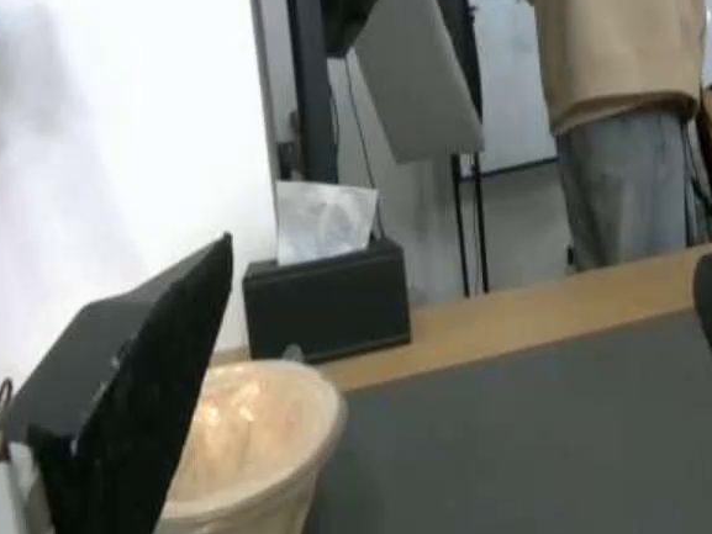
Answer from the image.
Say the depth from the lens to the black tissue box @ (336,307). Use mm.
738 millimetres.
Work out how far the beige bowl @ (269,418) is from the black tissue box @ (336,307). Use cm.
27.9 centimetres.
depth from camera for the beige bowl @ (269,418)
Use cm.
46.5 centimetres.
